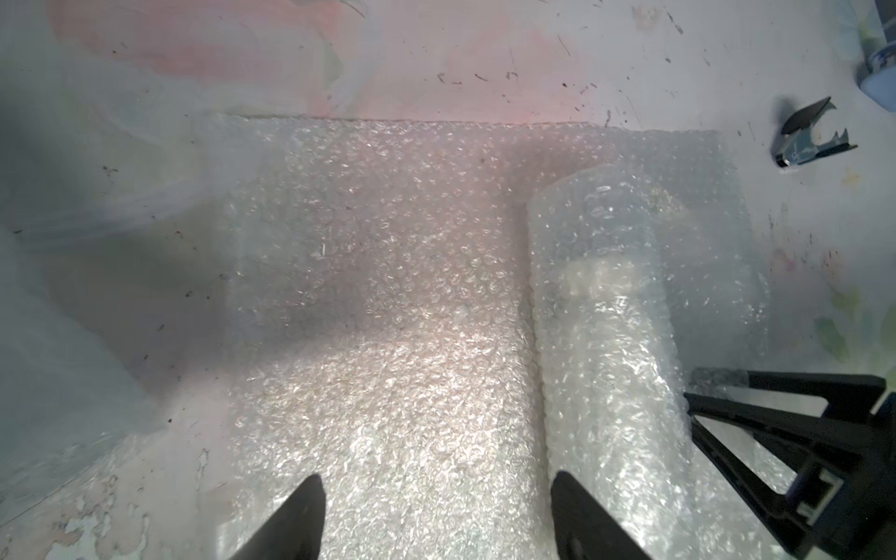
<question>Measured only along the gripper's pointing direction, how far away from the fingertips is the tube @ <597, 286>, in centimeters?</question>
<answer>Estimated 11.5cm.</answer>
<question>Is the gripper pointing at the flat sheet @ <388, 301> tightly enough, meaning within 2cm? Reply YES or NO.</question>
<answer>NO</answer>
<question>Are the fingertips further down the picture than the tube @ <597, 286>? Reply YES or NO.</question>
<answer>YES.</answer>
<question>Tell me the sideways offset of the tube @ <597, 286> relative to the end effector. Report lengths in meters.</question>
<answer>0.099m to the right, approximately.</answer>
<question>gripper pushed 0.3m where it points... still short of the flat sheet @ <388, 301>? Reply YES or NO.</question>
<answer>NO</answer>
